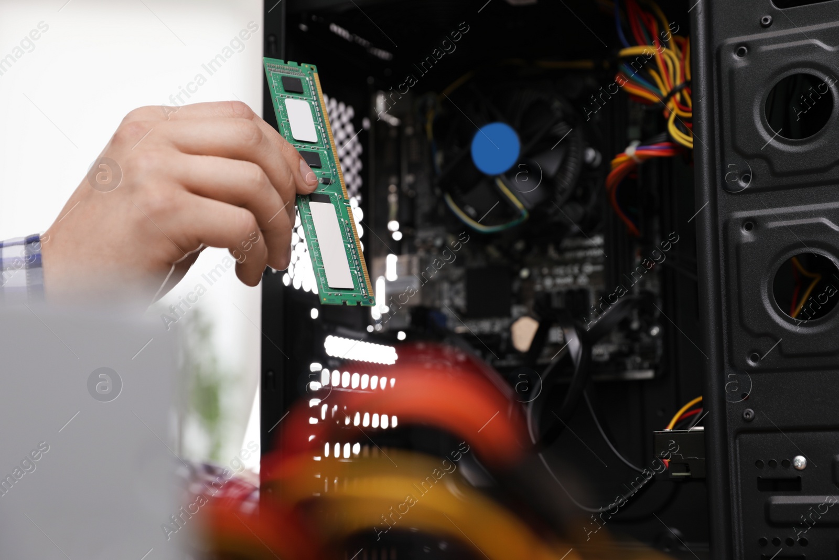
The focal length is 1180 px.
The physical width of the ram memory module comes out to 2.5cm.
In this image, the depth of the ram memory module is roughly 60.1cm.
Based on the photo, the length of the ram memory module is estimated at 12.8cm.
